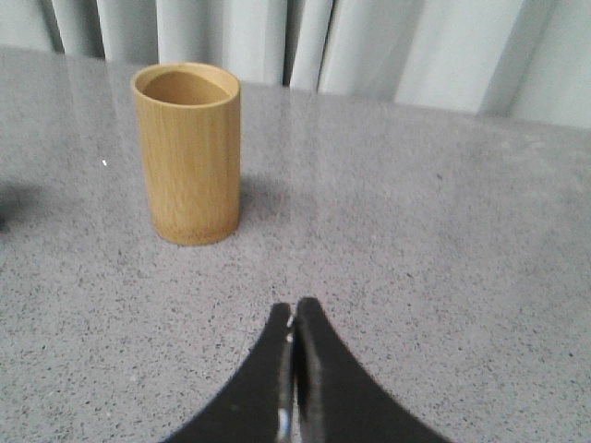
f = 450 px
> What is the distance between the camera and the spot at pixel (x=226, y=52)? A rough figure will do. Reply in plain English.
The distance between the lens and the spot at pixel (x=226, y=52) is 677 mm.
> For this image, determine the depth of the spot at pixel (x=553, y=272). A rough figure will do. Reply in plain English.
The camera is separated from the spot at pixel (x=553, y=272) by 404 mm.
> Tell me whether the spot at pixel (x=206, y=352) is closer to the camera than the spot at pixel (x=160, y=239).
Yep.
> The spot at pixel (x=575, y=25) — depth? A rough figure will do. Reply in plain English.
The spot at pixel (x=575, y=25) is at a depth of 606 mm.
